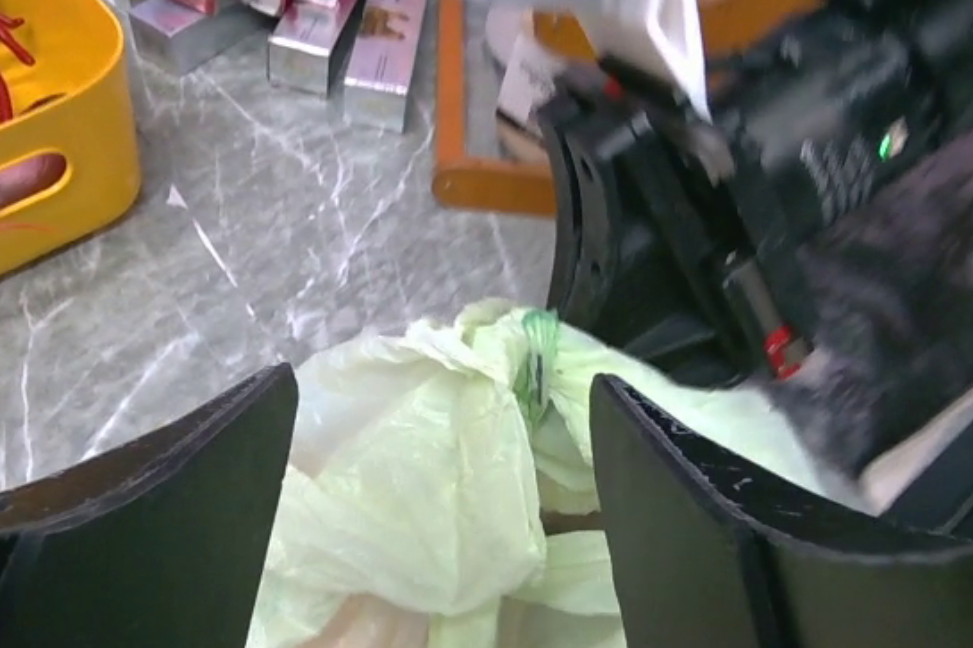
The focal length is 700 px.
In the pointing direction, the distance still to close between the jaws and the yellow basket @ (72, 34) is 0.33m.
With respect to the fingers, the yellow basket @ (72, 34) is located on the left.
